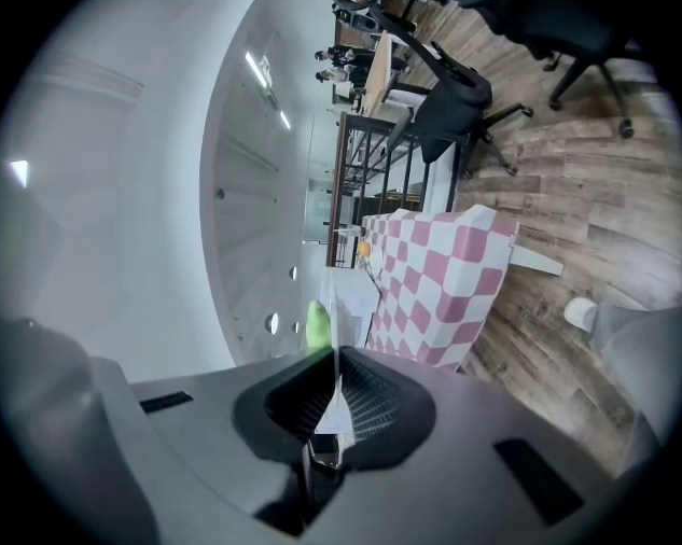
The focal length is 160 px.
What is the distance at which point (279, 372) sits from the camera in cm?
6.9

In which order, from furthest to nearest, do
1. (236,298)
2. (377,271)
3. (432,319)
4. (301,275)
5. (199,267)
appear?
(301,275)
(236,298)
(199,267)
(377,271)
(432,319)

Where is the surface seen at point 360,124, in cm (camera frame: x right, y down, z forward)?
(14.8, -113.7, 97.9)

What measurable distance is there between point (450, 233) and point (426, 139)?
83.8 centimetres

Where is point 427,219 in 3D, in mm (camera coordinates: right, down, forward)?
(221, -136, 376)

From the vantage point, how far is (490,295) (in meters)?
0.29

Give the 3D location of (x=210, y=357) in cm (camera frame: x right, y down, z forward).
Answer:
(-178.1, 116.6, 173.3)

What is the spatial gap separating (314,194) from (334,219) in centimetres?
490.2

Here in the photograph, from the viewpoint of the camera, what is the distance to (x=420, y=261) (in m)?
0.40

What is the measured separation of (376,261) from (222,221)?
3.09 m

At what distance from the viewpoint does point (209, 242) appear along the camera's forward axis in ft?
4.20

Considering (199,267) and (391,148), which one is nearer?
(391,148)

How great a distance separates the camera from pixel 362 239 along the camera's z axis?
3.619 ft

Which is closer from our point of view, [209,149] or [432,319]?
[432,319]

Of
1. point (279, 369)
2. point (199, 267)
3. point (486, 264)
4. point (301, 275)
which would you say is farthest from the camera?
point (301, 275)

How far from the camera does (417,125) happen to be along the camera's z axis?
21.88 inches

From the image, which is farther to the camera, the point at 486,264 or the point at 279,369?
the point at 486,264

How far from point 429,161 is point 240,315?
4.35 metres

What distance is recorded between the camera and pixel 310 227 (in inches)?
229.04

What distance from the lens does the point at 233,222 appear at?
2.88m

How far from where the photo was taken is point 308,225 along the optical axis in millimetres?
5775

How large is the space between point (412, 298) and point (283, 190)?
5.33 m

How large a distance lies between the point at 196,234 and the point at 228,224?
193.3cm
